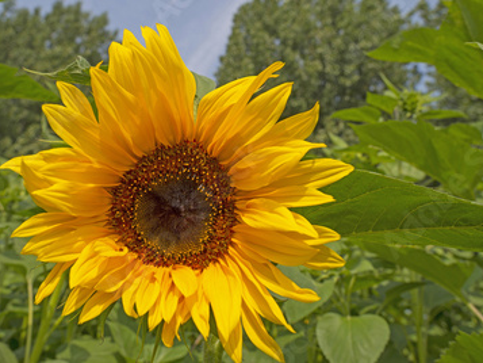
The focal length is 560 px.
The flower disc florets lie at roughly 0.41 meters from the camera.
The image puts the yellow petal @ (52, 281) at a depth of 0.36 meters.
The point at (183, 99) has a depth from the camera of 0.36 meters.
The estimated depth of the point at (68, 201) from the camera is 0.36 meters.
